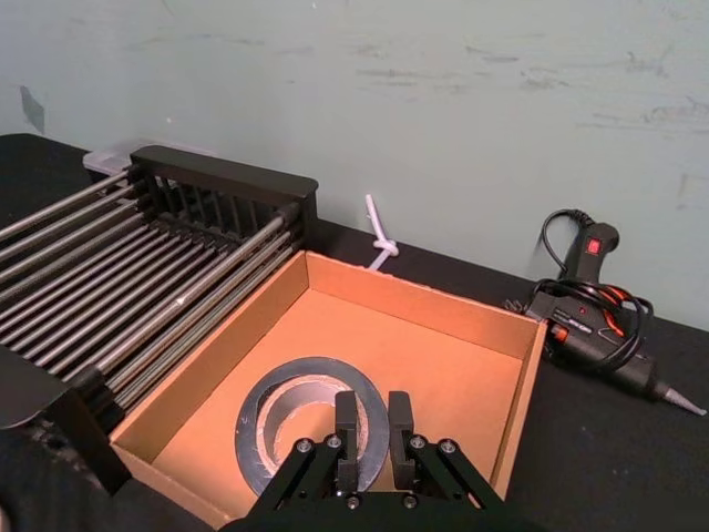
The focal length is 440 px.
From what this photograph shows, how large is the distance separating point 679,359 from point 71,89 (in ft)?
2.60

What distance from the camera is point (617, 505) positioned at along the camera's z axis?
0.24 meters

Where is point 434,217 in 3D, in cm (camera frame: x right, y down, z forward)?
(7.6, -5.3, 42.4)

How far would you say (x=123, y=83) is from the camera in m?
0.56

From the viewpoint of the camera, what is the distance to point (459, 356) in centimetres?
33.0

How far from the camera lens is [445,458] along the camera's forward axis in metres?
0.15

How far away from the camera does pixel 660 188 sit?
0.31m

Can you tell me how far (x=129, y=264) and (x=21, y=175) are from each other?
0.36m

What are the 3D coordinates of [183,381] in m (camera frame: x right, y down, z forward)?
(-0.110, 0.069, 0.275)

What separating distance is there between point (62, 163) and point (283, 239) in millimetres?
510

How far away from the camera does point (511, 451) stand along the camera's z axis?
0.23m

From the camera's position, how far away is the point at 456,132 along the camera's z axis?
1.197 feet

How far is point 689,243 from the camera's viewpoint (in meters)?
0.32

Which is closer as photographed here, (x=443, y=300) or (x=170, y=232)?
(x=443, y=300)

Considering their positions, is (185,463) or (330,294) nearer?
(185,463)

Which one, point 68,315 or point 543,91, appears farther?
point 68,315

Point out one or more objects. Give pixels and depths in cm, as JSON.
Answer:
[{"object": "silver tape", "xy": [305, 426], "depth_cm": 27.2}]

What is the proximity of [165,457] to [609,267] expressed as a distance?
0.36m
